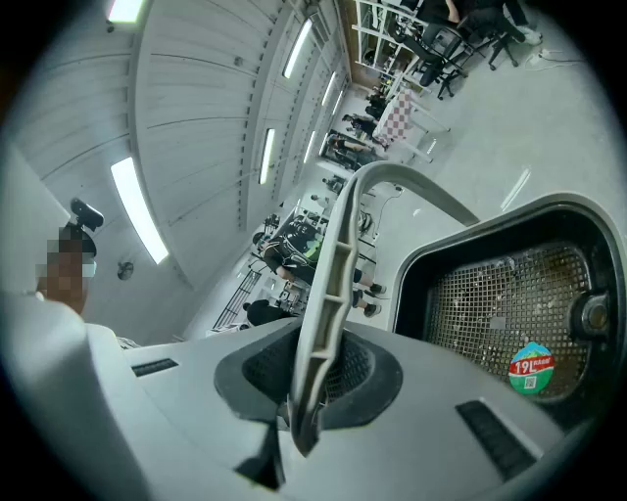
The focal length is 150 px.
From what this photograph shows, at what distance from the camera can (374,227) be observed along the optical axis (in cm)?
271.1

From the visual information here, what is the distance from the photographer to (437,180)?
1263mm

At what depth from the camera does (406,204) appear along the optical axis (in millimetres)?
1838

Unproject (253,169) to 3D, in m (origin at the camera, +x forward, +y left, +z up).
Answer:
(2.673, 1.232, 1.617)

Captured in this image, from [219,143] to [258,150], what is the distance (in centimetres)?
82.7

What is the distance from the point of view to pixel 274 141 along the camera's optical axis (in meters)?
3.279

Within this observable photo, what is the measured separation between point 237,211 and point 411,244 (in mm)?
3495

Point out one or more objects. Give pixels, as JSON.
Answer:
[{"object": "handle", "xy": [331, 278]}, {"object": "container", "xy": [508, 293]}]

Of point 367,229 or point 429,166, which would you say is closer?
point 429,166

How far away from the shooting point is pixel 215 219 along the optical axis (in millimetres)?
2567

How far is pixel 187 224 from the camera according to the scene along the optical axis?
1920mm

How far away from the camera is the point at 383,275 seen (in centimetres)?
174.7

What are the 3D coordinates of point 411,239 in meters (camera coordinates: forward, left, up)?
(1.457, -1.084, 0.108)

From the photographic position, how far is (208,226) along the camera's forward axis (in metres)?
2.448

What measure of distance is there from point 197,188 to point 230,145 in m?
0.930

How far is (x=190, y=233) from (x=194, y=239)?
0.579 ft

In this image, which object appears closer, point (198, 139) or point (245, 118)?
point (198, 139)
